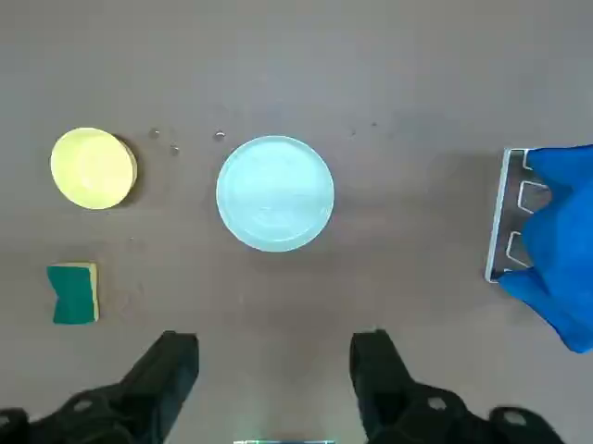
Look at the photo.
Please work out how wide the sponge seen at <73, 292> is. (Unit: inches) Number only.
2.6
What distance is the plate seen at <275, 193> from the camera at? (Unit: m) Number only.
0.576
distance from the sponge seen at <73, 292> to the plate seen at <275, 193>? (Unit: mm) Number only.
372
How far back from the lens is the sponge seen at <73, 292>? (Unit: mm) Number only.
587
